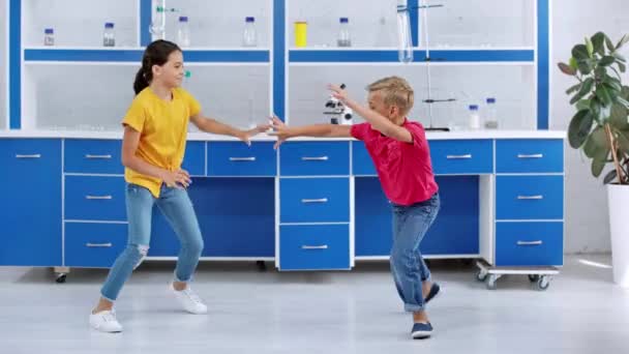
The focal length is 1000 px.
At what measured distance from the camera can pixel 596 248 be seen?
20.9 feet

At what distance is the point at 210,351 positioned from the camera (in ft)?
12.7

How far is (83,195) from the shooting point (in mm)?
5266

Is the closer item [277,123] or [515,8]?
[277,123]

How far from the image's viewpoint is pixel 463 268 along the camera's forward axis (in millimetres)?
5797

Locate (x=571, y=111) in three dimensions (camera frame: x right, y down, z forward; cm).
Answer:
(162, -41, 630)

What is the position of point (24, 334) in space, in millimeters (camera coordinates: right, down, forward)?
(-1195, 650, 4113)

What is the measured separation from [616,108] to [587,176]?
3.79 ft

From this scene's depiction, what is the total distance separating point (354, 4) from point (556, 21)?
1.28 meters

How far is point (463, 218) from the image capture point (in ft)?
18.3

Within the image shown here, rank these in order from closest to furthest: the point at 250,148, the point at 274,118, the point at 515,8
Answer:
the point at 274,118, the point at 250,148, the point at 515,8

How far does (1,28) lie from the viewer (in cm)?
616

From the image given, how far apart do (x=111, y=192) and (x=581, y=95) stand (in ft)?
8.25

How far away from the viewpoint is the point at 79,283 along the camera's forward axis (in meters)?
5.34

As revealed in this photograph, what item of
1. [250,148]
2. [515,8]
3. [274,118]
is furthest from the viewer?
[515,8]

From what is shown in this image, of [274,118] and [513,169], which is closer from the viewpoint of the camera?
[274,118]

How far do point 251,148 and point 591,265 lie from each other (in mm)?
2205

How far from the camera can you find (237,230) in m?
5.52

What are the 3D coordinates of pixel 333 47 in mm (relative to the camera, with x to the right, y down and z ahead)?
(110, -743, 5719)

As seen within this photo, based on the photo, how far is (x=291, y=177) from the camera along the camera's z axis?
17.2 ft

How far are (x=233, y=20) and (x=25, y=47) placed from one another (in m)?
1.25

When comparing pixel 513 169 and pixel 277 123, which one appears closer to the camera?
pixel 277 123

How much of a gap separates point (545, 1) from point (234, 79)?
6.22ft
